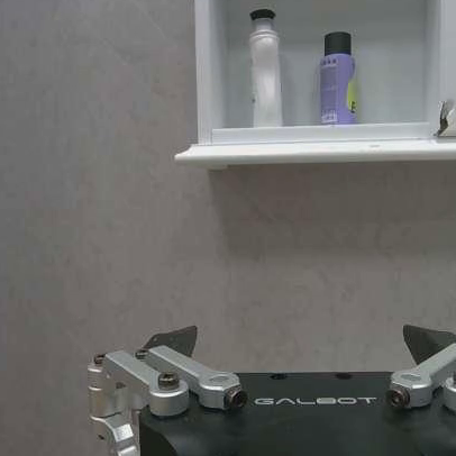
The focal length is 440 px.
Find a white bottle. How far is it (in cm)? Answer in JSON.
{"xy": [265, 38], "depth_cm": 53.9}
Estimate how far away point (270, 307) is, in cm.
64.3
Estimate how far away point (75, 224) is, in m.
0.675
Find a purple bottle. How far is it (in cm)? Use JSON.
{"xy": [337, 63], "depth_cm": 54.7}
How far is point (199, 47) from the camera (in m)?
0.523
